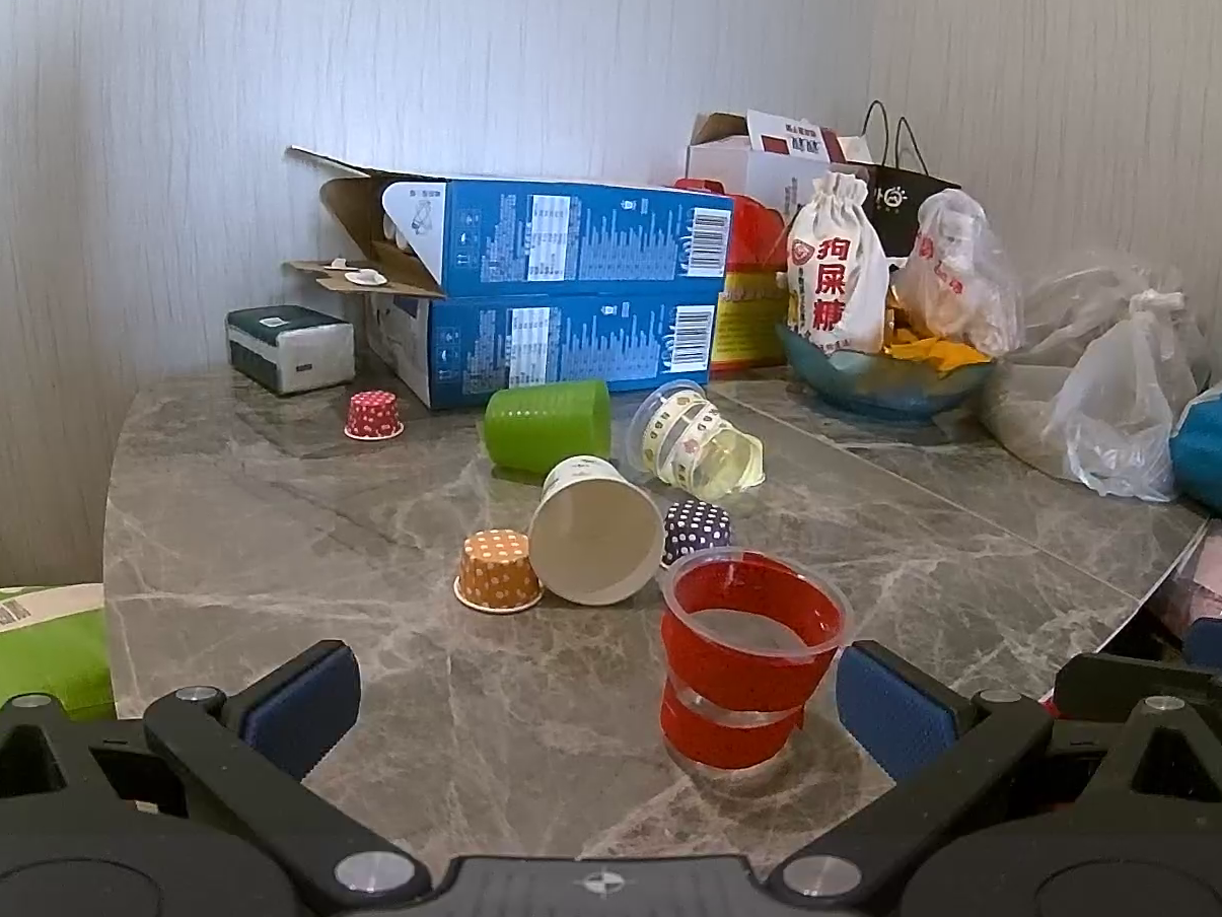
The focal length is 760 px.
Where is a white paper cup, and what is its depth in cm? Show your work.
Location: (593, 532)
Edge pixels: (574, 602), (619, 473)
Size in the image = √((619 − 574)² + (602 − 473)²) = 137 px
Actual size ≈ 7.3 cm
Depth = focal length × actual size ÷ size in the image = 760 × 7.3 ÷ 137 = 40.5 cm
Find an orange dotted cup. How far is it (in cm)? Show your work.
Location: (497, 581)
Edge pixels: (498, 530), (498, 614)
Size in the image = 614 − 530 = 84 px
Actual size ≈ 4.6 cm
Depth = focal length × actual size ÷ size in the image = 760 × 4.6 ÷ 84 = 41.6 cm
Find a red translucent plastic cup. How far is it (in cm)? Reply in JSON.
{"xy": [785, 618], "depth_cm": 30.4}
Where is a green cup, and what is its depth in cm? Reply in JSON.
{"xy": [531, 426], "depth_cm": 52.2}
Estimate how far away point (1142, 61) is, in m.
0.711
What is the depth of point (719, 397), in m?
0.762
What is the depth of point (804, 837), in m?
0.259
